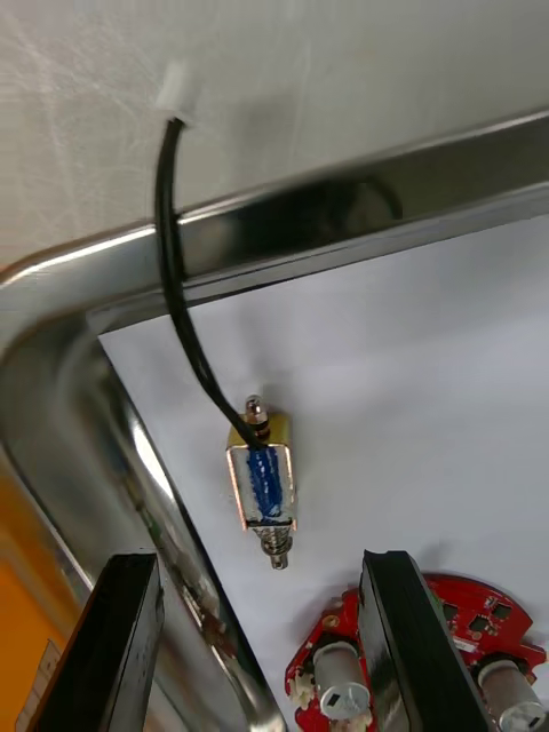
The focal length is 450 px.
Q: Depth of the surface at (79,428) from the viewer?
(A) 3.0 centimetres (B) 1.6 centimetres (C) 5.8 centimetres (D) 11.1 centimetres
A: (D)
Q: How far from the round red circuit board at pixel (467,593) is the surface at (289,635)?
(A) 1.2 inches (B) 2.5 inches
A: (B)
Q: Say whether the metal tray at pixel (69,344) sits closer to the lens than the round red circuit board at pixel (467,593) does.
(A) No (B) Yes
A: (B)
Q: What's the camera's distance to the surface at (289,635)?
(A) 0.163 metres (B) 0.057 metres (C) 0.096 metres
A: (A)
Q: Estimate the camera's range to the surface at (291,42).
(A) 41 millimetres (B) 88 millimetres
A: (B)
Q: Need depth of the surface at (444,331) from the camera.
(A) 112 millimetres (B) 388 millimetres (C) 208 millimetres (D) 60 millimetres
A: (A)
